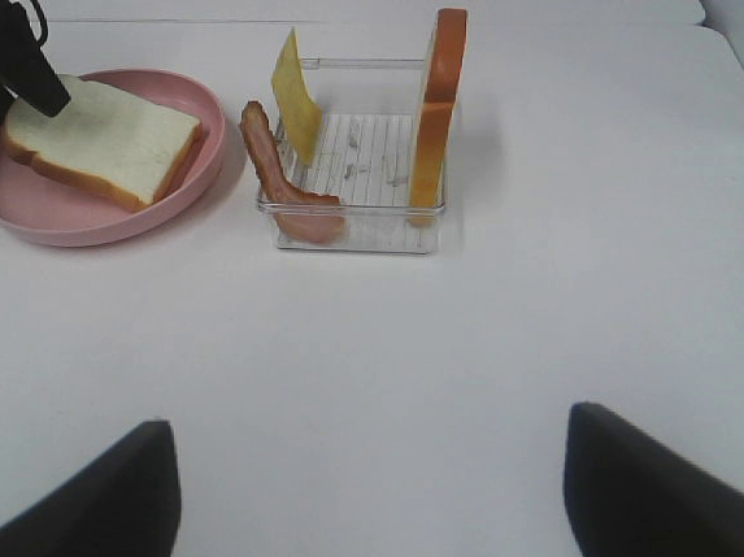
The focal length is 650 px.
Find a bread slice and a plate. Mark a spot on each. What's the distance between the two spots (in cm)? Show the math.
Bread slice: pixel (117, 146), depth ≈ 51.7 cm
Plate: pixel (42, 210), depth ≈ 51.4 cm
Gap in the image plane ≈ 7.7 cm
Depth gap = 51.7 - 51.4 = 0.3 cm
Distance = sqrt(gap in the image plane^2 + depth gap^2) = sqrt(7.7^2 + 0.3^2) = 7.7 cm
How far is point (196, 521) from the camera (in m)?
0.355
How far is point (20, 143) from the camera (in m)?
0.493
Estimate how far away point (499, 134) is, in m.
0.565
